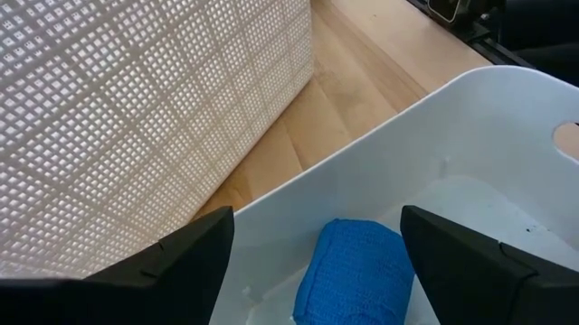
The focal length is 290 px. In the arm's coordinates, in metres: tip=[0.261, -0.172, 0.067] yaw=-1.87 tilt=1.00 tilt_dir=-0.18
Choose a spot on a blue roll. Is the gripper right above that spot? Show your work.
Blue roll: at (355, 270)
Where the gripper would land: (329, 254)
Error right in the image ≈ 0.012 m
Error up in the image ≈ -0.009 m
Image right, in the arm's axes = (cos(yaw), sin(yaw)) = (cos(-1.87), sin(-1.87)) = (-0.295, -0.956)
Image up, in the arm's axes = (-sin(yaw), cos(yaw)) = (0.956, -0.295)
Move = error right * image right + error up * image up = 0.012 * (-0.295, -0.956) + (-0.009) * (0.956, -0.295) = (-0.012, -0.009) m
Goal = tip + move = (0.261, -0.172) + (-0.012, -0.009) = (0.249, -0.181) m
Length of the move = sqrt((-0.012)^2 + (-0.009)^2) = 0.015 m
Lined up (within 0.02 m)? 0.015 < 0.02, so yes
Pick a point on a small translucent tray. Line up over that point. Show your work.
Small translucent tray: at (489, 154)
Where the gripper would land: (329, 254)
Error right in the image ≈ 0.100 m
Error up in the image ≈ 0.059 m
Image right, in the arm's axes = (cos(yaw), sin(yaw)) = (cos(-1.87), sin(-1.87)) = (-0.295, -0.956)
Image up, in the arm's axes = (-sin(yaw), cos(yaw)) = (0.956, -0.295)
Move = error right * image right + error up * image up = 0.100 * (-0.295, -0.956) + 0.059 * (0.956, -0.295) = (0.027, -0.113) m
Goal = tip + move = (0.261, -0.172) + (0.027, -0.113) = (0.288, -0.285) m
Length of the move = sqrt(0.027^2 + (-0.113)^2) = 0.116 m
Lined up to begin with (within 0.02 m)? 0.116 >= 0.02, so no
